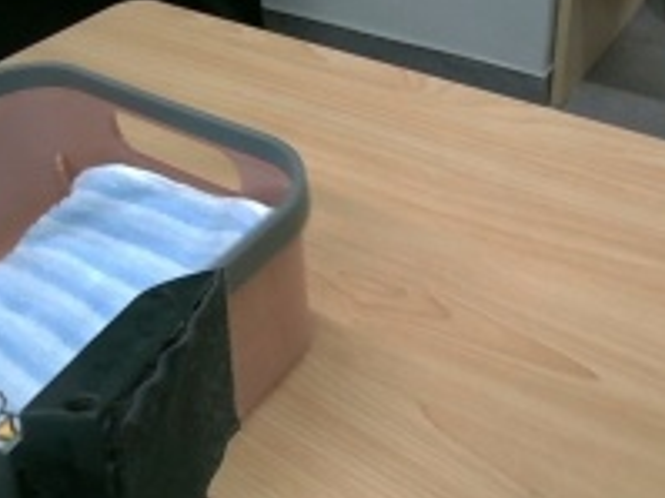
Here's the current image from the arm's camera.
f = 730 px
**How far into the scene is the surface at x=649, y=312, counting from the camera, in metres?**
Depth: 0.317 m.

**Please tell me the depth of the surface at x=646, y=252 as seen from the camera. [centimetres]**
I'd estimate 34.7 cm.

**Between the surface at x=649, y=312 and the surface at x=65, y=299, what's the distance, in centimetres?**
I'd say 26.0 cm.

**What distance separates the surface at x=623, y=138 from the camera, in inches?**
Around 16.5 in.

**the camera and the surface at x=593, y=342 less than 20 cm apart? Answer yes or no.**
no

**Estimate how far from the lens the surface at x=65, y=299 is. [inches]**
13.0 in.

